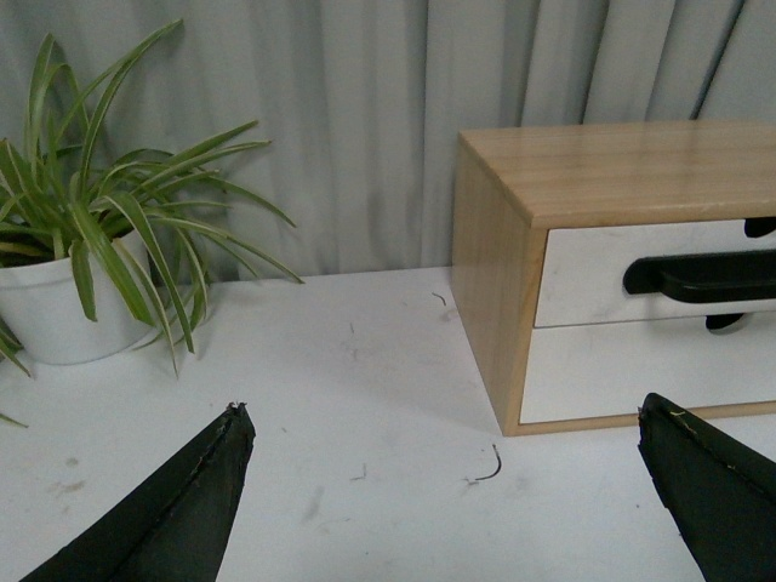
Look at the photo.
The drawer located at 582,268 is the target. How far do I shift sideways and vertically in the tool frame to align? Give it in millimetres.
In the gripper's frame, pointing the fingers straight at the drawer located at 582,268 calls for a shift of 127 millimetres right and 80 millimetres down.

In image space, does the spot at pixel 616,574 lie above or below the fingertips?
The spot at pixel 616,574 appears below the fingertips in the shot.

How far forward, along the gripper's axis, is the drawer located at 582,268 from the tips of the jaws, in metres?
The forward distance from the fingertips along the gripper's axis to the drawer located at 582,268 is 0.22 metres.

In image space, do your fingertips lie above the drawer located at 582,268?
No.

